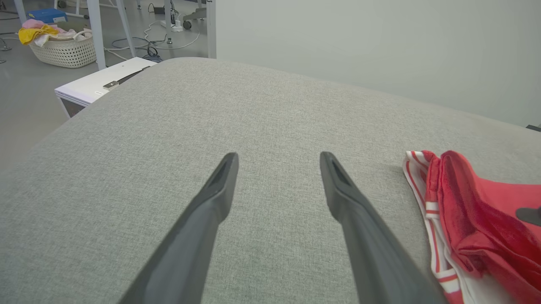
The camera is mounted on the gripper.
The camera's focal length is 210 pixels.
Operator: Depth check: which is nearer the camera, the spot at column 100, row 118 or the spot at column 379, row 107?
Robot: the spot at column 100, row 118
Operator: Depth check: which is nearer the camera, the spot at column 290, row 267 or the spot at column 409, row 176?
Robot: the spot at column 290, row 267
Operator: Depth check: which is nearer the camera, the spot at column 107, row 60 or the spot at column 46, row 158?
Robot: the spot at column 46, row 158
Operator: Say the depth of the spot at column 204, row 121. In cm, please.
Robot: 27.8 cm
